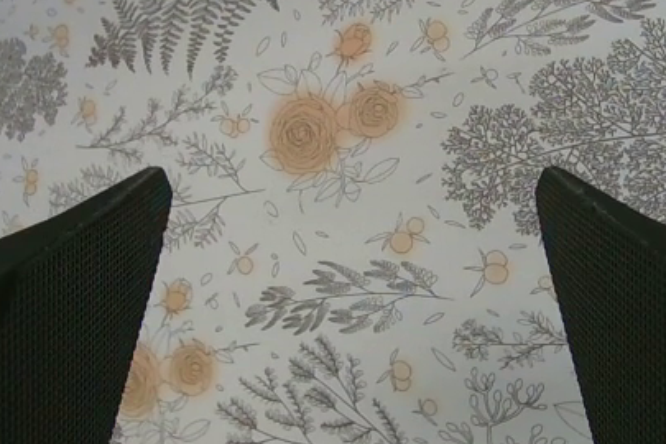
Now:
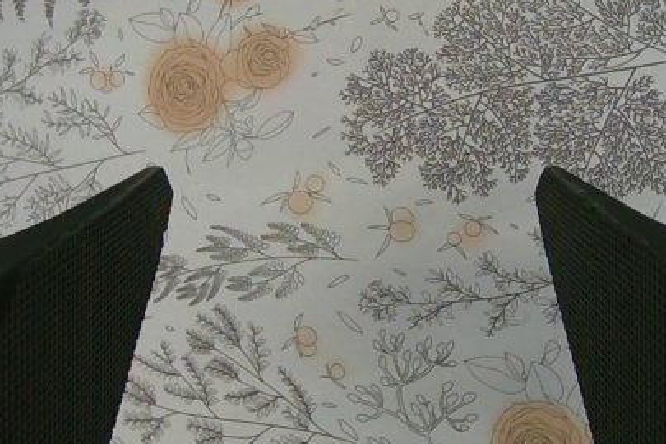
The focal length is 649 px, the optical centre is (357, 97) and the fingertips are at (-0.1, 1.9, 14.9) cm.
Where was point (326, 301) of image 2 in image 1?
[421, 338]
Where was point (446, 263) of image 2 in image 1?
[537, 306]
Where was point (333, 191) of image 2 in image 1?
[432, 233]
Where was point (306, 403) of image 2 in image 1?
[398, 437]
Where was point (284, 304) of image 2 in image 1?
[381, 339]
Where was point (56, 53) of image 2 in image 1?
[193, 102]
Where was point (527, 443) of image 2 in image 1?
out of view
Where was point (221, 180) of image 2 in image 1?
[329, 218]
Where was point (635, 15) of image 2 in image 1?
out of view
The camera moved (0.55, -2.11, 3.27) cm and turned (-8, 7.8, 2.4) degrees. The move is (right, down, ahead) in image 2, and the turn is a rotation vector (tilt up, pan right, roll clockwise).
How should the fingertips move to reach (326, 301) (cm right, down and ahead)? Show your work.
In image 1: (421, 338)
Lens distortion: small
Corrected for the turn = (421, 338) rotated by (8, -7.8, -2.4) degrees = (339, 237)
Parallax in y = 237 - 301 = -64 px
Pixels from centre = 237 - 97 = 140 px
Depth = (focal length · move down - pixels from centre · move ahead) / parallax = (649 · (-2.11) - 140 · 3.27) / (-64) = (-1369.39 - 457.8) / (-64) = -1827.19 / (-64) = 28.5 cm
Right of the camera = (x - centre x) · depth / focal length = (326 - 357) · 28.5 / 649 = -1.4 cm
Down from the camera = (y - centre y) · depth / focal length = (301 - 97) · 28.5 / 649 = 9.0 cm
Offset = (right, down, depth) - fingertips = (-1.4, 9.0, 28.5) - (-0.1, 1.9, 14.9) = (-1.3, 7.1, 13.6) cm
If I closed now, would that point be between the fingertips? no
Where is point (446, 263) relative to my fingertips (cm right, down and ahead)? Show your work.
In image 1: (537, 306)
Lens distortion: small
Corrected for the turn = (537, 306) rotated by (8, -7.8, -2.4) degrees = (447, 200)
Parallax in y = 200 - 263 = -63 px
Pixels from centre = 200 - 97 = 103 px
Depth = (focal length · move down - pixels from centre · move ahead) / parallax = (649 · (-2.11) - 103 · 3.27) / (-63) = (-1369.39 - 336.81) / (-63) = -1706.2 / (-63) = 27.1 cm
Right of the camera = (x - centre x) · depth / focal length = (446 - 357) · 27.1 / 649 = 3.7 cm
Down from the camera = (y - centre y) · depth / focal length = (263 - 97) · 27.1 / 649 = 6.9 cm
Offset = (right, down, depth) - fingertips = (3.7, 6.9, 27.1) - (-0.1, 1.9, 14.9) = (3.8, 5.0, 12.2) cm
If I closed now, would that point be between the fingertips? no
